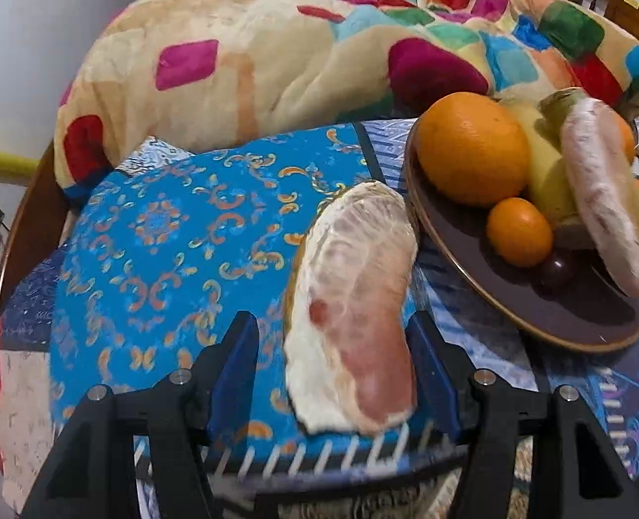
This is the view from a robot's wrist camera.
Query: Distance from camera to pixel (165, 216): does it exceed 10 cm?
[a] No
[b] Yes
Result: b
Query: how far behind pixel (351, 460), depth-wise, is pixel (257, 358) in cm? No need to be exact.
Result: 2 cm
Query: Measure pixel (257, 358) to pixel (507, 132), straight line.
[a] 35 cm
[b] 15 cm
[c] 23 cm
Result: b
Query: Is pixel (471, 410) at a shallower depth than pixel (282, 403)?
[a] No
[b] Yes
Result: b
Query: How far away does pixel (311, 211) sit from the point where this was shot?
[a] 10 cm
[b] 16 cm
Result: b
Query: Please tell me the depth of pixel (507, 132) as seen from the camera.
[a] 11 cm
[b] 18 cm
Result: a
